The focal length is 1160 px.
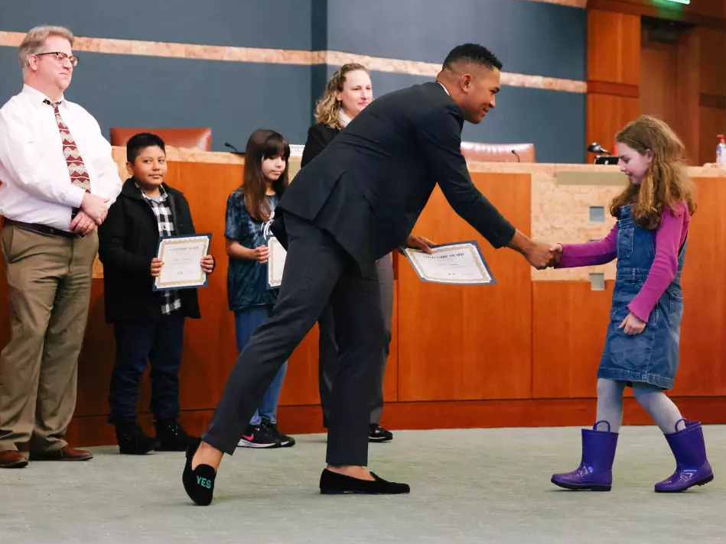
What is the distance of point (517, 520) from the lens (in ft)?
9.99

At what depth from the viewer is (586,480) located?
3.56 metres

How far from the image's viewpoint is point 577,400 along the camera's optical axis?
5.36m

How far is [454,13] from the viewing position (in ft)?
31.7

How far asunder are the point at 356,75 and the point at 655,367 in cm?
172

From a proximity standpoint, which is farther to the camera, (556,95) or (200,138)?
(556,95)

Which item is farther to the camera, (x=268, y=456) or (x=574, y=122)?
(x=574, y=122)

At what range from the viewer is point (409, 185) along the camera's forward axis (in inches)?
134

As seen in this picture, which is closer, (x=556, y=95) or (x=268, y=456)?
(x=268, y=456)

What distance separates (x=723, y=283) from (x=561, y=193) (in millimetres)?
920

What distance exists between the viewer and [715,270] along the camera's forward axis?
5.46m

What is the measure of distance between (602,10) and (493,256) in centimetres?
589

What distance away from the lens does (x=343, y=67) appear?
4.55 meters

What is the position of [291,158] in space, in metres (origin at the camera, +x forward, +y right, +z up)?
(4.99, -0.31, 0.49)

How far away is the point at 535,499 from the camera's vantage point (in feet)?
11.2

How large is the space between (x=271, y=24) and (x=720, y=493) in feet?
20.1

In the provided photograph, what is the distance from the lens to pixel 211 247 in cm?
480

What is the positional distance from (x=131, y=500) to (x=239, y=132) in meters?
5.70

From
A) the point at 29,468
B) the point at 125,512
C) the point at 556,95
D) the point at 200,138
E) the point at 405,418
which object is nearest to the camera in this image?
the point at 125,512

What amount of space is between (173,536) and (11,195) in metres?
1.79

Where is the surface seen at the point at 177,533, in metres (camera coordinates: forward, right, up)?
(2.83, -0.45, -0.64)

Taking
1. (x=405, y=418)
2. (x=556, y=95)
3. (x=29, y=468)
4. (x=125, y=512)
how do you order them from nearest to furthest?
(x=125, y=512), (x=29, y=468), (x=405, y=418), (x=556, y=95)

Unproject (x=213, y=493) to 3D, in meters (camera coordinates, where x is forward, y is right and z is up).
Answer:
(3.35, -0.43, -0.64)
